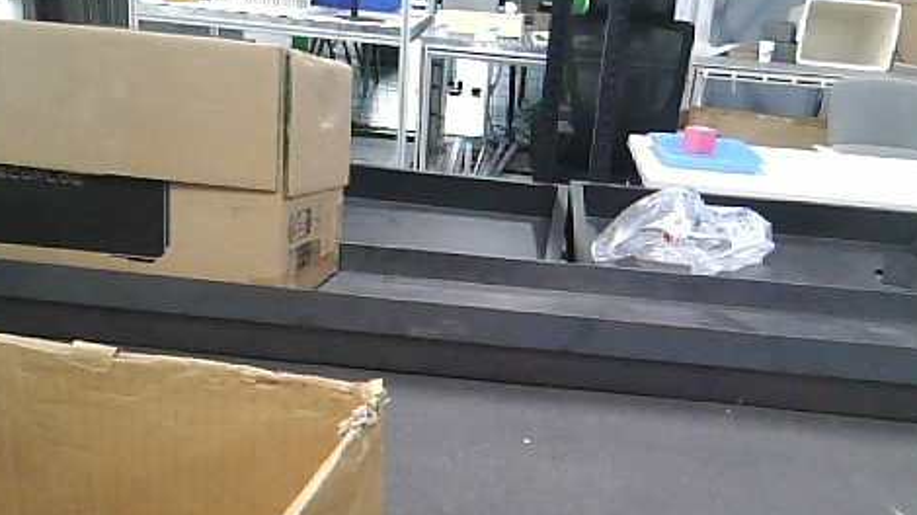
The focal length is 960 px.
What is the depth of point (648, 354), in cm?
91.7
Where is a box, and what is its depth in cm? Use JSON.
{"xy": [43, 143], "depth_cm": 89.3}
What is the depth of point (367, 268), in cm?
116.9
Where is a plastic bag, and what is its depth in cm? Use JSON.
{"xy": [668, 227], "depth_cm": 166.2}
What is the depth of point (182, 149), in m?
0.893
